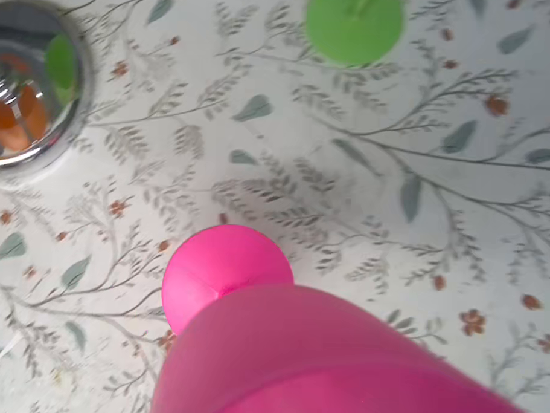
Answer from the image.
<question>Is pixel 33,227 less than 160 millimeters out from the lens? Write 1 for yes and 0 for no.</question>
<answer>0</answer>
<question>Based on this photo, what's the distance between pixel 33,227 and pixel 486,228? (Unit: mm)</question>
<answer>Straight line: 339 millimeters.</answer>
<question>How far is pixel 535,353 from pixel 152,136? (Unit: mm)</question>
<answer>The distance is about 304 millimeters.</answer>
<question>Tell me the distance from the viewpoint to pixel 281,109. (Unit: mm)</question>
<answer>Pixel 281,109 sits about 346 millimeters away.</answer>
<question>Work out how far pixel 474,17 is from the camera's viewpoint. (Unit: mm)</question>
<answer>About 384 millimeters from the camera.</answer>
